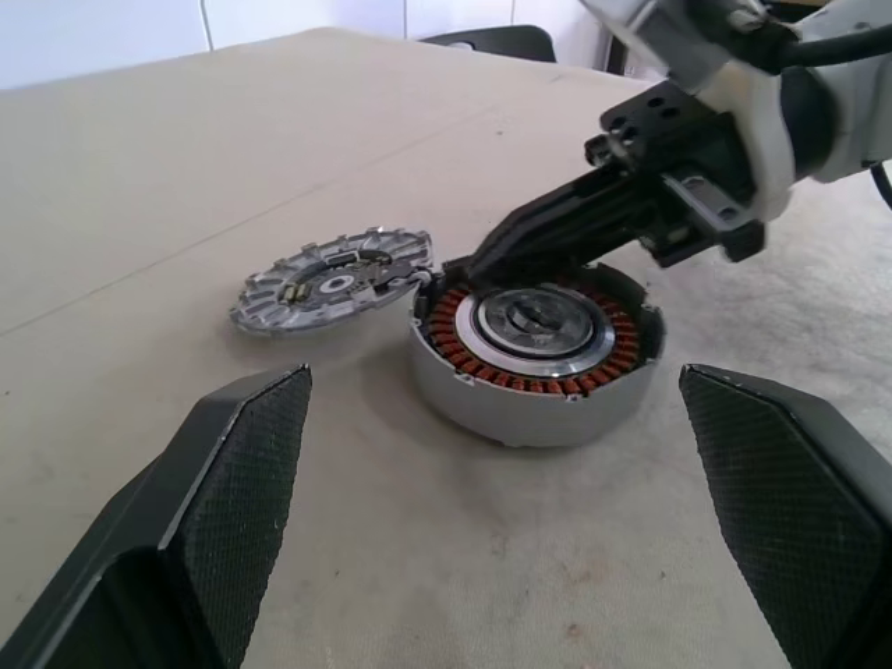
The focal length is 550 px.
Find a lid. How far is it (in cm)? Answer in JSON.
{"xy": [344, 278], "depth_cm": 23.6}
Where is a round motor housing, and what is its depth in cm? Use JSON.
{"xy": [547, 363], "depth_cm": 17.9}
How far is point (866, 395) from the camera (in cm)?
19.4
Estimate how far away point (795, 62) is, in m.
0.151
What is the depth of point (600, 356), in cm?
18.1
